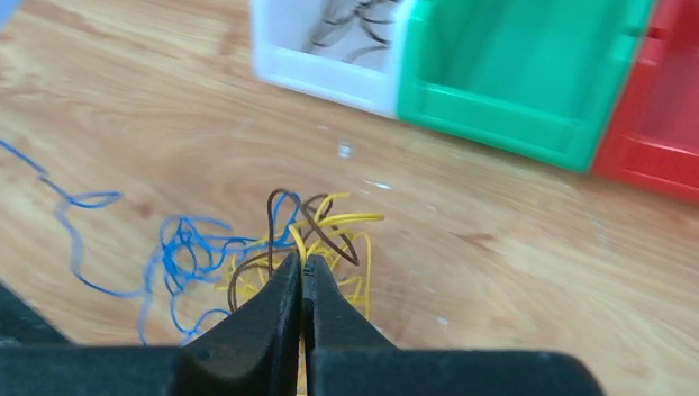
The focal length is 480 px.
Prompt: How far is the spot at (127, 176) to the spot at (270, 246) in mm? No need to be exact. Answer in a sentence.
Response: In the real scene, the spot at (127, 176) and the spot at (270, 246) are separated by 166 millimeters, point to point.

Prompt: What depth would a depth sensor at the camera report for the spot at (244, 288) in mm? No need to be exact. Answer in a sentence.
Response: The estimated depth of the spot at (244, 288) from the camera is 341 millimeters.

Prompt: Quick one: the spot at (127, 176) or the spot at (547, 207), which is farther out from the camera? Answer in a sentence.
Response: Of the spot at (547, 207) and the spot at (127, 176), the one with the larger depth is the spot at (127, 176).

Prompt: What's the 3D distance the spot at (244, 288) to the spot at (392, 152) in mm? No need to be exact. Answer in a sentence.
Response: Measured in 3D, the distance from the spot at (244, 288) to the spot at (392, 152) is 144 millimeters.

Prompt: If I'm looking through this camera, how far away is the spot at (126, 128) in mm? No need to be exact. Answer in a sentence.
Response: Looking through the camera, the spot at (126, 128) is about 431 millimeters away.

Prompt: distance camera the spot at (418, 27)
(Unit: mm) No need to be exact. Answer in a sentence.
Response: Along the camera's viewing axis, the spot at (418, 27) is 291 millimeters out.

